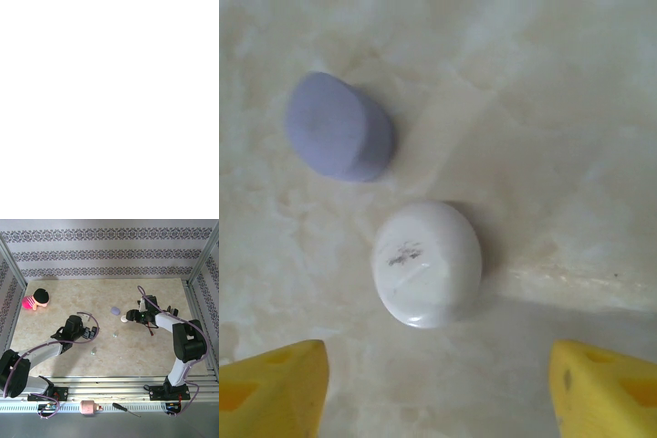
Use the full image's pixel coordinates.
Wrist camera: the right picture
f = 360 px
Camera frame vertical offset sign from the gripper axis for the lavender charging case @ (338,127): up
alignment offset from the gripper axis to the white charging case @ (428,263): left 0.3 cm, up 0.2 cm
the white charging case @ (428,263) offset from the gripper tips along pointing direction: 4.4 cm
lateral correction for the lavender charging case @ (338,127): left
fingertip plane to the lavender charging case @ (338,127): 8.8 cm
